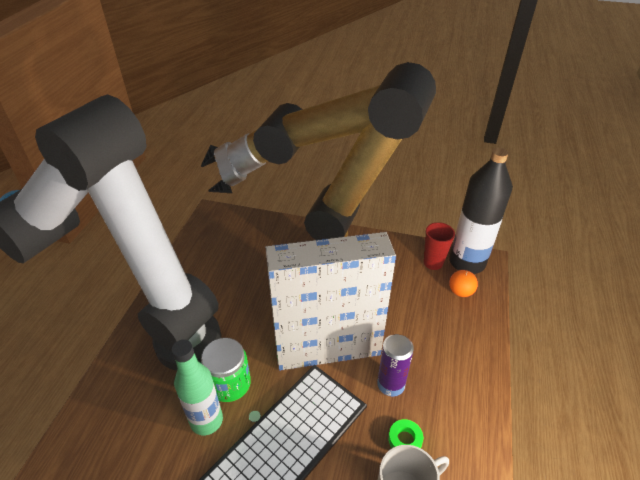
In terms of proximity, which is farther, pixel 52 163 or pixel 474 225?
pixel 474 225

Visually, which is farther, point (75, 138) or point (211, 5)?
point (211, 5)

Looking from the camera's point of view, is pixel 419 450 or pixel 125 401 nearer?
pixel 419 450

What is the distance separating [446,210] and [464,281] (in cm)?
131.1

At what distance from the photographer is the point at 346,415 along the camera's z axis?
89.6cm

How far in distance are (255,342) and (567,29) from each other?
402.0 cm

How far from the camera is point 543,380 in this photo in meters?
1.699

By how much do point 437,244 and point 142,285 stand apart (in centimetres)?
62.3

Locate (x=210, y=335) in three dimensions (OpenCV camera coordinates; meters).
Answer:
(-0.220, 0.192, 0.999)

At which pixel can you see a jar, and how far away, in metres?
[227,368], 0.871 metres

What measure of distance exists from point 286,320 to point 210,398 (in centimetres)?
18.0

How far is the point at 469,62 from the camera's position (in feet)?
11.432

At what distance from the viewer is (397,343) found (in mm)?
868

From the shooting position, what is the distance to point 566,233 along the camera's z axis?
2226mm

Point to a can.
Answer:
[394,364]

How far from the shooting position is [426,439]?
88.2 cm

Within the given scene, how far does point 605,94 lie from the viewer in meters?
3.152

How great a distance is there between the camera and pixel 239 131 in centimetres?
283.6

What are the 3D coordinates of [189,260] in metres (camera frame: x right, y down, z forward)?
(-0.315, 0.049, 1.197)
